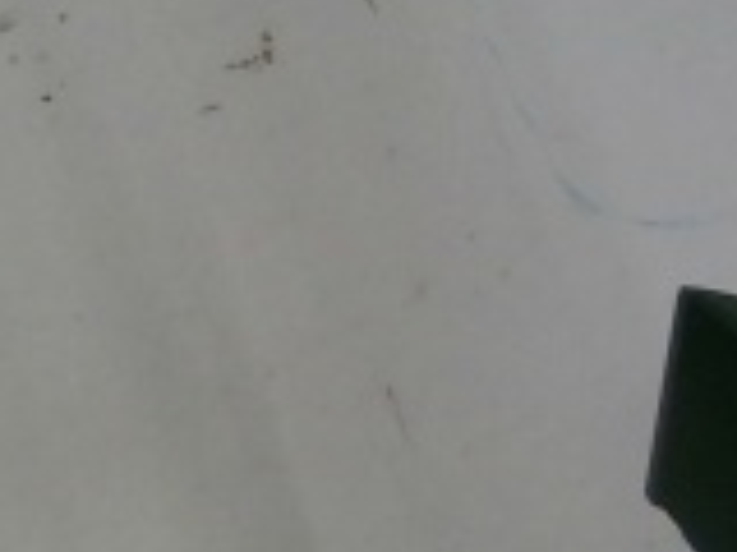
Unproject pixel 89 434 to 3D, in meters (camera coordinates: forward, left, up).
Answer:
(0.235, 0.068, -0.039)

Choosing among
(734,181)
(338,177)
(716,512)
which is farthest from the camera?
(734,181)

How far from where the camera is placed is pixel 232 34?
0.845ft

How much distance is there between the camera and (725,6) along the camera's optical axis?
290mm

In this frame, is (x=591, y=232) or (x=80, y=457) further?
(x=591, y=232)

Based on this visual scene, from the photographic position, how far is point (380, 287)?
25.6cm

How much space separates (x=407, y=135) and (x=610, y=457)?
96mm

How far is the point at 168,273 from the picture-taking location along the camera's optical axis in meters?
0.245

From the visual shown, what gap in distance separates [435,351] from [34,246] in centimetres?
10.3

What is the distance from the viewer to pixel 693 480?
106 millimetres

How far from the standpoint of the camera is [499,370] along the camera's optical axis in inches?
10.24

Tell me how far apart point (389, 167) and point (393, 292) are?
0.032 metres

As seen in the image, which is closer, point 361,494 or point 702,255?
point 361,494

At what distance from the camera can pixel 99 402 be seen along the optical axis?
23.6 cm

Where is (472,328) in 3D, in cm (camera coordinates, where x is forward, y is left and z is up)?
(26.0, -2.5, -1.3)

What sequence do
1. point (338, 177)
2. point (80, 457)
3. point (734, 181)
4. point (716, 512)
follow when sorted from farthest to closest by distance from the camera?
point (734, 181) > point (338, 177) > point (80, 457) > point (716, 512)

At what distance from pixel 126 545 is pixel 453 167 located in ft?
0.412

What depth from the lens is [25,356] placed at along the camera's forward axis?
0.767 ft

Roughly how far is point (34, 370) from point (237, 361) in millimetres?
50

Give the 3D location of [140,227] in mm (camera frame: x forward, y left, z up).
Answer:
(245, 57, 12)

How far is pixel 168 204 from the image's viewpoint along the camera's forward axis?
247 millimetres

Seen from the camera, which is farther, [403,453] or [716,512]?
[403,453]

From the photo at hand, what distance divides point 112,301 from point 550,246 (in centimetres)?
11.2
